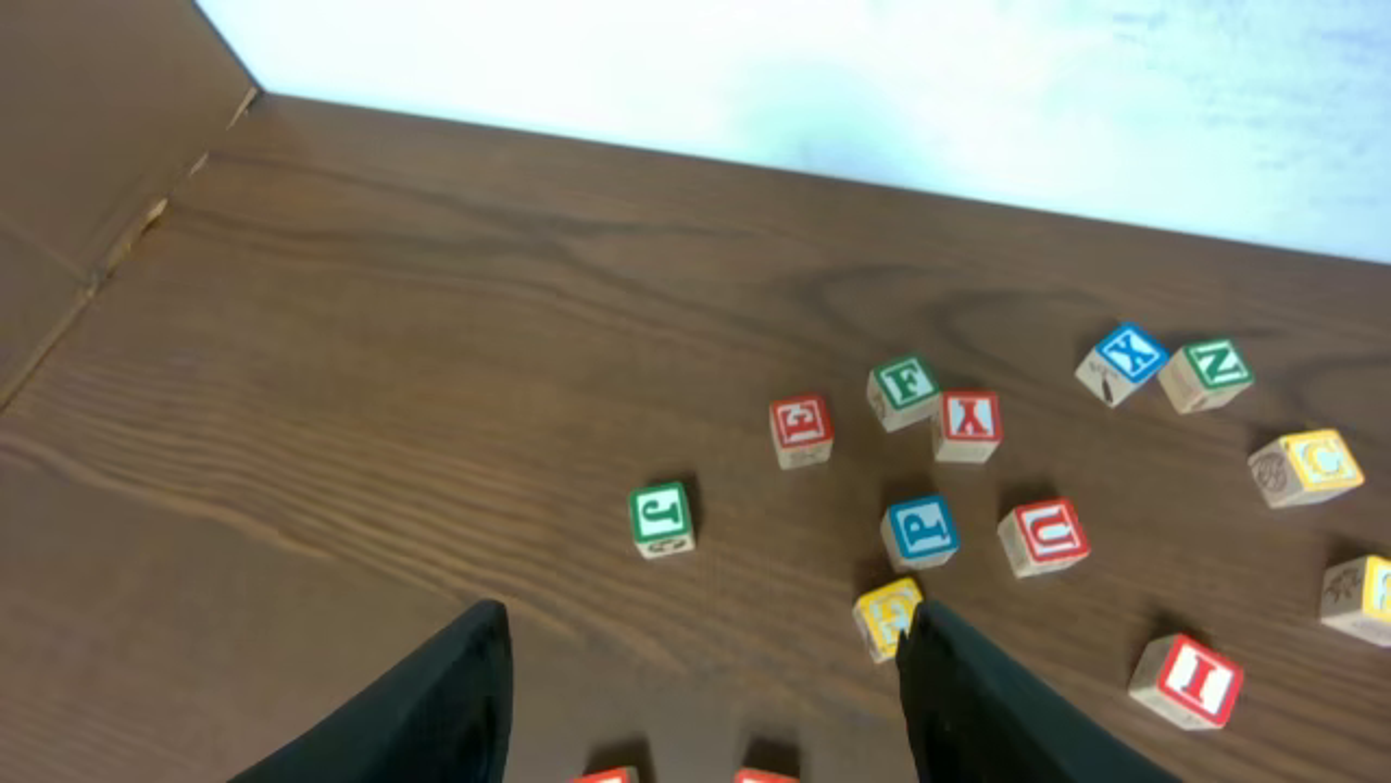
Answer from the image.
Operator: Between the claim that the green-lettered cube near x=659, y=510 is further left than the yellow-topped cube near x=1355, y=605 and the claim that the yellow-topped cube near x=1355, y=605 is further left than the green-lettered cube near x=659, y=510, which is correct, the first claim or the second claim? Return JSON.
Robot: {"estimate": "the first claim"}
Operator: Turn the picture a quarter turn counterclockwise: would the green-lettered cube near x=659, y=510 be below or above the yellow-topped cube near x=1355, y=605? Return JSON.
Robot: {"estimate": "below"}
